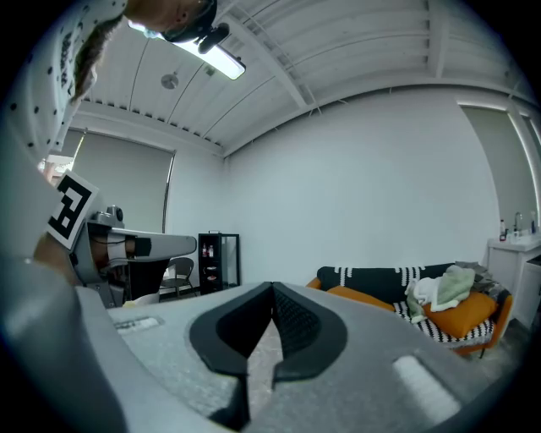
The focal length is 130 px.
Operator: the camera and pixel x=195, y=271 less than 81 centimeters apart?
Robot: No.
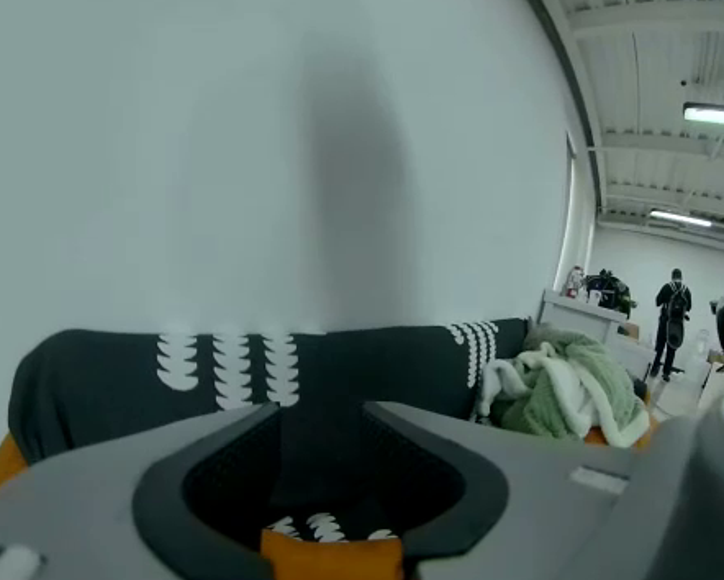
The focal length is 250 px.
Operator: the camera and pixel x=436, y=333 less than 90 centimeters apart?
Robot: Yes.
